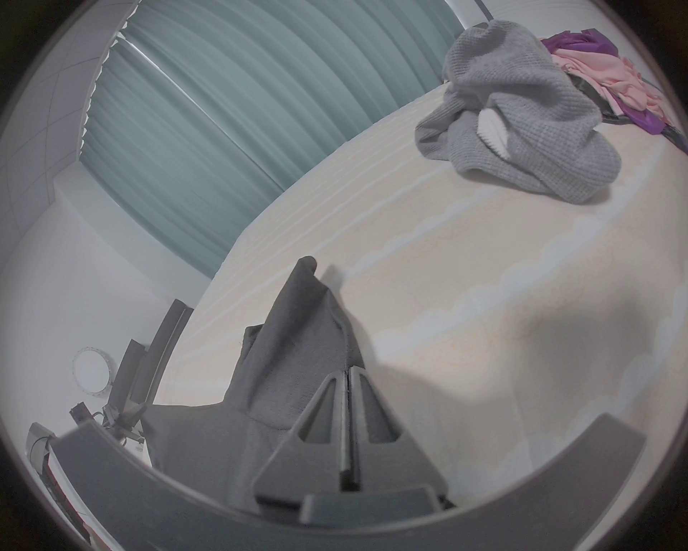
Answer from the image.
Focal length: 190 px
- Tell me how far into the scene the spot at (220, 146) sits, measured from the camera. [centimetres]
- About 104.4 cm
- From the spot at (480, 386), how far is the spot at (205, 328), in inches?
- About 21.4 in
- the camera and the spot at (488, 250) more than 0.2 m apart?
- No
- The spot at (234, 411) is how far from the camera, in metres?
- About 0.137 m
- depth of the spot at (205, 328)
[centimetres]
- About 40.1 cm
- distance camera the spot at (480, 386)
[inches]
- About 2.5 in
